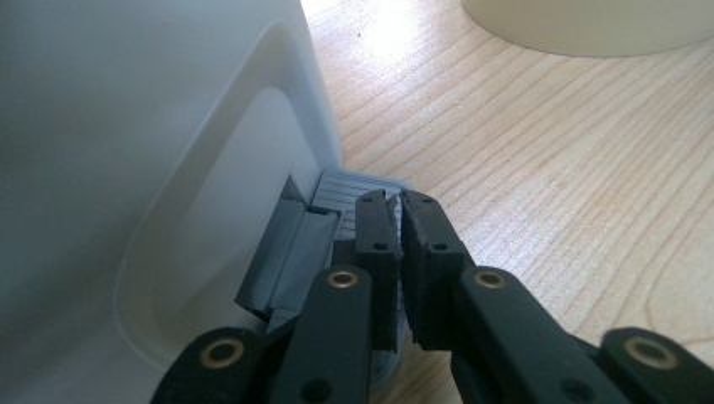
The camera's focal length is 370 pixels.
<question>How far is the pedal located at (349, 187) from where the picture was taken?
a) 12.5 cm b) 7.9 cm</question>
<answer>a</answer>
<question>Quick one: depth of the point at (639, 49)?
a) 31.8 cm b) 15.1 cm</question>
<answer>b</answer>
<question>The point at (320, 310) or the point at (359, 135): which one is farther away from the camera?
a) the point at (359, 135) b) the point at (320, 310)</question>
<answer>a</answer>
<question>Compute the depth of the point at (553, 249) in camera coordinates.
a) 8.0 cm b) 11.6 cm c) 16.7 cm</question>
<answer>b</answer>
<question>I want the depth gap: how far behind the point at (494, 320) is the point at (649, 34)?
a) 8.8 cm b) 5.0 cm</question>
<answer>a</answer>
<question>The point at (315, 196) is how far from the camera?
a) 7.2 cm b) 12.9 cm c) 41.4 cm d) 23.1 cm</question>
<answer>b</answer>
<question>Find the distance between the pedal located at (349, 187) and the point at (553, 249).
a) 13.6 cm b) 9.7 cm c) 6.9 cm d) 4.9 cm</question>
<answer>c</answer>
